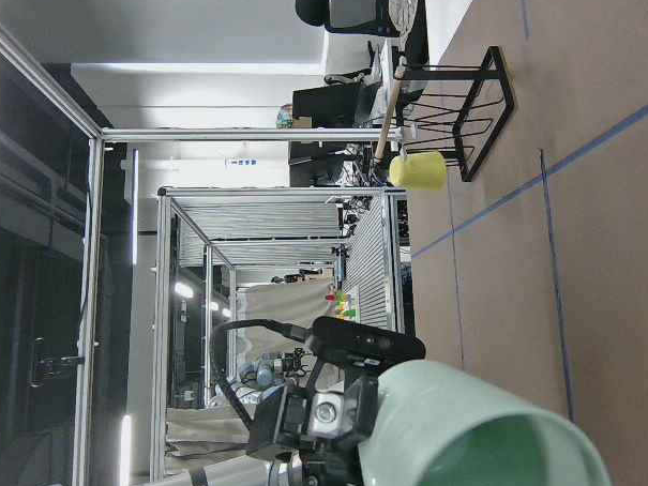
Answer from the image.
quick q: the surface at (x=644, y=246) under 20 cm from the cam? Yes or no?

no

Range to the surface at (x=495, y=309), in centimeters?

around 86.4 cm

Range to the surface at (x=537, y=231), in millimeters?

around 707 mm

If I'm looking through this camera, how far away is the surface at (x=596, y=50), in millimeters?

around 556 mm

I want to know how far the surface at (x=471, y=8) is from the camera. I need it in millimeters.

around 935 mm

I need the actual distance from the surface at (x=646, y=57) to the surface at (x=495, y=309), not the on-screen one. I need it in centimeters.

around 48.9 cm

